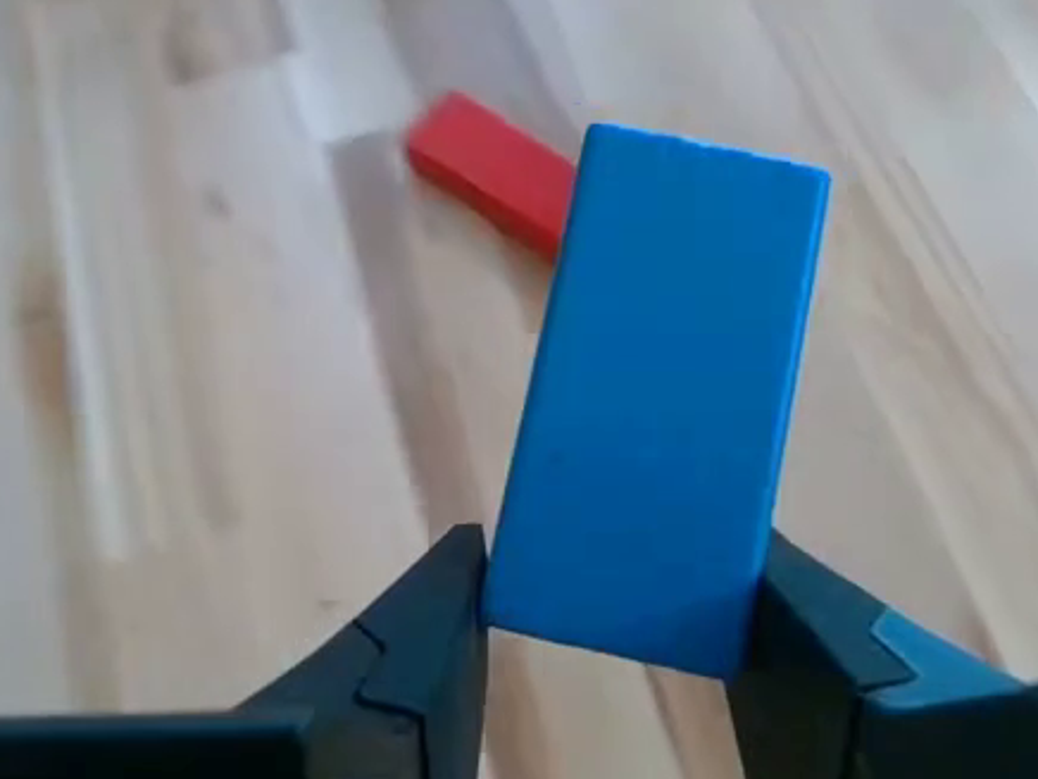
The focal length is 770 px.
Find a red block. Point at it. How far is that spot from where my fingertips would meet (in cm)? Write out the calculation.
Where the fingertips would meet: pixel (595, 553), depth ≈ 10.9 cm
Red block: pixel (474, 156), depth ≈ 23.0 cm
Ahead = object depth − fingertip depth = 23.0 − 10.9 = 12.1 cm
Right of the fingertips ≈ -2.4 cm
Down from the fingertips ≈ -9.8 cm
Total distance = √(ahead² + right² + down²) = √(12.1² + (-2.4)² + (-9.8)²) = 15.8 cm
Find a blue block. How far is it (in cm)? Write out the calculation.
Pixel: (643, 470)
Opposite edges: (606, 650), (718, 148)
Size in the image = √((718 − 606)² + (650 − 148)²) = 514 px
Real size ≈ 5.9 cm
Depth = focal length × real size ÷ size in the image = 770 × 5.9 ÷ 514 = 8.8 cm
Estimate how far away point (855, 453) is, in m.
0.211
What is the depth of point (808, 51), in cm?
25.6
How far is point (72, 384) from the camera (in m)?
0.225
